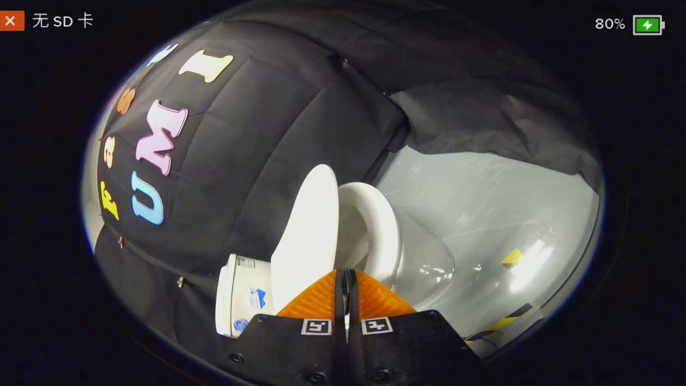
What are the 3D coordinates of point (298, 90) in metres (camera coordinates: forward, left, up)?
(0.655, 0.204, 0.537)

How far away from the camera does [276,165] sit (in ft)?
2.623

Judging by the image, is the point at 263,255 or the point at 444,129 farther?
the point at 263,255

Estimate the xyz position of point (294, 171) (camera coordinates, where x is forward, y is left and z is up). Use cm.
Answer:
(85.8, 24.1, 12.3)

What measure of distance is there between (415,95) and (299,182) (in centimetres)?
77.7

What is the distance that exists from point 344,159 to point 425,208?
0.510m

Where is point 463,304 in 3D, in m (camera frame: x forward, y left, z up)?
(0.362, -0.411, -0.439)

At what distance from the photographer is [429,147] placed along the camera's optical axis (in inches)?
34.70

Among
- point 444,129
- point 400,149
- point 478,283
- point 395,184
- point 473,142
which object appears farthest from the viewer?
point 400,149

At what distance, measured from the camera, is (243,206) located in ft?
2.704

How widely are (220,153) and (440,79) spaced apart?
1.008 m

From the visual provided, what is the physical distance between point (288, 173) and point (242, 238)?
0.548 metres

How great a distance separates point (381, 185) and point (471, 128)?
0.664 meters

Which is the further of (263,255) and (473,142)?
(263,255)

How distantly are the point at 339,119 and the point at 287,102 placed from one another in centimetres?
27.9

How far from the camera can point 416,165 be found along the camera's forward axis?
90.2cm

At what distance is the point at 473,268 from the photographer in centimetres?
42.2

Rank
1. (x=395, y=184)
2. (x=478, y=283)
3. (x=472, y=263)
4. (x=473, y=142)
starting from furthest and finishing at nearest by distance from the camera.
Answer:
(x=395, y=184)
(x=473, y=142)
(x=472, y=263)
(x=478, y=283)

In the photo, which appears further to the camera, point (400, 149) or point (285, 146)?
point (400, 149)

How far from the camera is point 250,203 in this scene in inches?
32.91

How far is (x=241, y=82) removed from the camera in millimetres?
518

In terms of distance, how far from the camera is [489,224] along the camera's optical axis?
0.457 meters

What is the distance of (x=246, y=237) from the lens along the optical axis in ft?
3.014
